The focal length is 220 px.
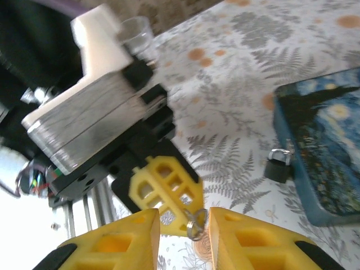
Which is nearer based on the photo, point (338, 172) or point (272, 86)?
point (338, 172)

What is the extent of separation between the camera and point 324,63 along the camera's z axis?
0.389 metres

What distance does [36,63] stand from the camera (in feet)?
0.470

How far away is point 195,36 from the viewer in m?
0.536

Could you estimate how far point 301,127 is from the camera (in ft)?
0.852

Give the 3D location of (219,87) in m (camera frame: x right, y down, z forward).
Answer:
(0.073, -0.092, 0.429)

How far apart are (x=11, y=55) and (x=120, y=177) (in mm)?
103

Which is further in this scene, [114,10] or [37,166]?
[114,10]

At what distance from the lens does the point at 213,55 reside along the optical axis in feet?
1.580

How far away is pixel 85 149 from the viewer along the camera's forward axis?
8.7 centimetres

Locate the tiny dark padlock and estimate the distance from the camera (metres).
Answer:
(278, 166), 0.288 metres

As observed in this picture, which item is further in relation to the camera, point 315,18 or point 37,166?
point 315,18

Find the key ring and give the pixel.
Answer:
(197, 220)

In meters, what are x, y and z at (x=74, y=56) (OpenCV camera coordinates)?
(-0.077, -0.056, 0.156)

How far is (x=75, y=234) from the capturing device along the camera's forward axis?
1.154ft

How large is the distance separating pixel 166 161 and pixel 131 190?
3.0cm

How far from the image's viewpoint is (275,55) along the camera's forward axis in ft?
1.415

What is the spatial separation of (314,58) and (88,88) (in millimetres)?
441

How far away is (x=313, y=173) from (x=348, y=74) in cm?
14.8
